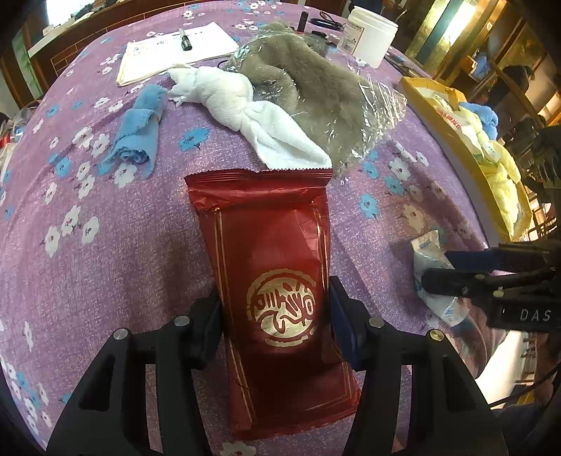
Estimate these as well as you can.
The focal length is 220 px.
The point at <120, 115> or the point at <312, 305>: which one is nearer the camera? point at <312, 305>
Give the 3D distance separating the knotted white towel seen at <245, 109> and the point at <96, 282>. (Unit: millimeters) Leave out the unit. 173
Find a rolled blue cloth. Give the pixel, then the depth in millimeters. <137, 129>, 124 millimetres
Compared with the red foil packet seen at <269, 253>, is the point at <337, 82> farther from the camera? yes
